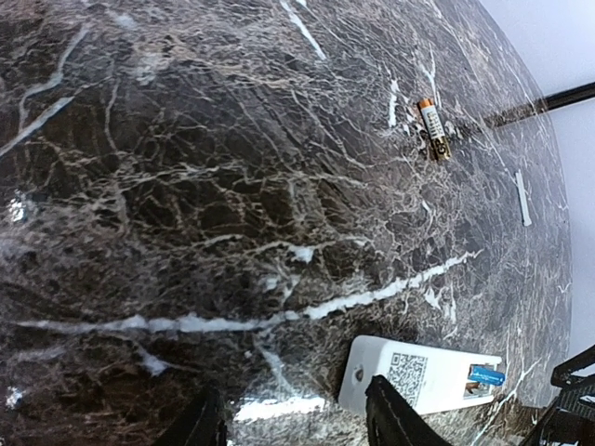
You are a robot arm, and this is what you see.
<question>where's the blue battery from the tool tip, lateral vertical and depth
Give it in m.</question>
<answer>0.123 m right, 0.071 m down, 0.050 m forward</answer>
